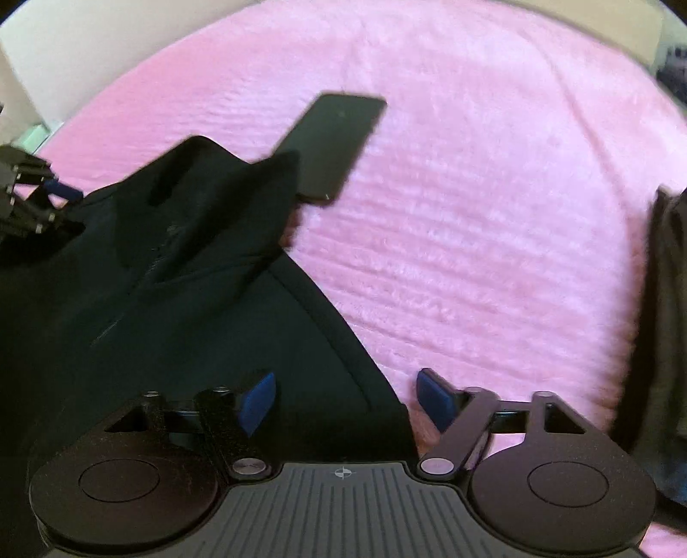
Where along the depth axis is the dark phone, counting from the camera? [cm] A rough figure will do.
28
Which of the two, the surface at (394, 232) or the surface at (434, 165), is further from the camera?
surface at (434, 165)
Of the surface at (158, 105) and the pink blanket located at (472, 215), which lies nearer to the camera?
pink blanket located at (472, 215)
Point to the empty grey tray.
not in frame
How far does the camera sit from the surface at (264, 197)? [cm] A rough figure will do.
21
